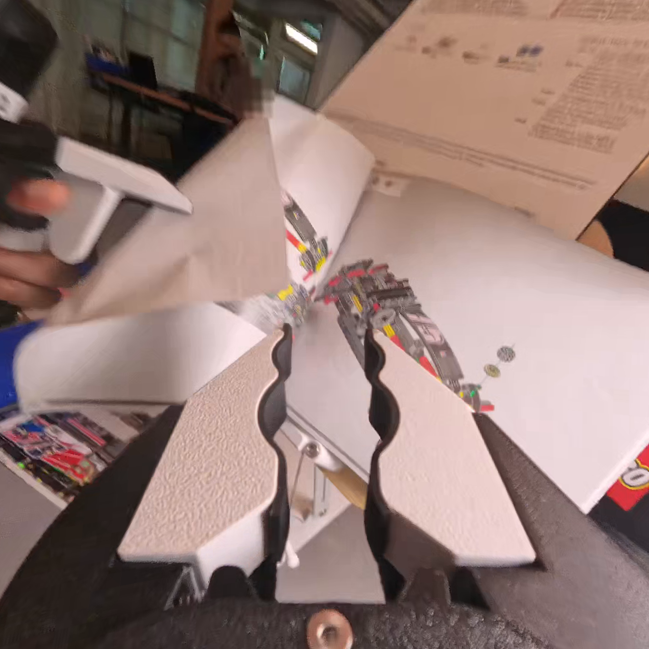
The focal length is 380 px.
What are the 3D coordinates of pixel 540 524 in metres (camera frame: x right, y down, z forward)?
(0.038, 0.036, 0.063)

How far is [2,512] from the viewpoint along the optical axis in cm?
30.8

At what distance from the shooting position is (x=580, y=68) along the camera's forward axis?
29.0 centimetres

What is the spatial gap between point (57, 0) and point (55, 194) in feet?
24.657

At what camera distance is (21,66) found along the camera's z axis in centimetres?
25.9

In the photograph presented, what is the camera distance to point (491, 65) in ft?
1.082

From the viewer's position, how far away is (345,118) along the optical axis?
38.5 centimetres

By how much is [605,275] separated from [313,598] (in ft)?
1.094

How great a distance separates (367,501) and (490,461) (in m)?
0.027

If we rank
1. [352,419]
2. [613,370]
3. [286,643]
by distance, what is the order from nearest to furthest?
1. [286,643]
2. [613,370]
3. [352,419]

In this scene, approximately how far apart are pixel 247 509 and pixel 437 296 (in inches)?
8.54

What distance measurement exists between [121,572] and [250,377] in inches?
2.14

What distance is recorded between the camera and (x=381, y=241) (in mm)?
296

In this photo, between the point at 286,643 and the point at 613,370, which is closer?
the point at 286,643

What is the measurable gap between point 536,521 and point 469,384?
170 mm

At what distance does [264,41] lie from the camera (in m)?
5.367

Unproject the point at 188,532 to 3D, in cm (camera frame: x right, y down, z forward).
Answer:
(-2.3, 3.6, 6.2)

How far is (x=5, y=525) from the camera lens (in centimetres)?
29.9

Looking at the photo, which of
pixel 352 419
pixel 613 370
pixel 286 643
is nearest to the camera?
pixel 286 643

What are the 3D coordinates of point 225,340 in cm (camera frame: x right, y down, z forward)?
(-5.3, 1.1, 20.9)

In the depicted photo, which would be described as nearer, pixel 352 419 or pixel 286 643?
pixel 286 643

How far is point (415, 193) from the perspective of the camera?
298mm
